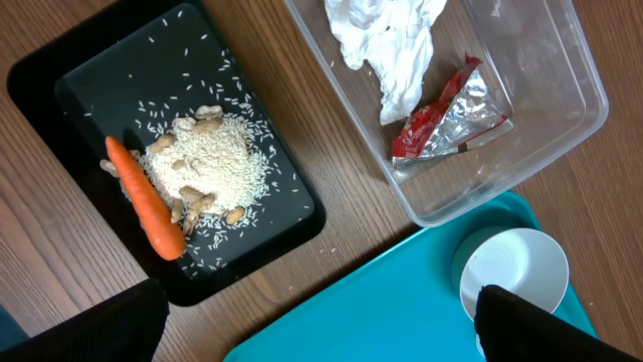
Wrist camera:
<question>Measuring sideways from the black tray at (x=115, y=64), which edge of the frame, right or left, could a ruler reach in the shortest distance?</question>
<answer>left</answer>
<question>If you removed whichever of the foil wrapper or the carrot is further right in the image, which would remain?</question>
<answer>the carrot</answer>
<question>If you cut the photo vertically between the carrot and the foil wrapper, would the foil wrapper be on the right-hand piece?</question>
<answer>yes</answer>
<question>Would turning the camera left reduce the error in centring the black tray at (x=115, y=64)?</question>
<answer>yes</answer>
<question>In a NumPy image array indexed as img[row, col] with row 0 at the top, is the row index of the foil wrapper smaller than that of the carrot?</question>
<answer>yes</answer>
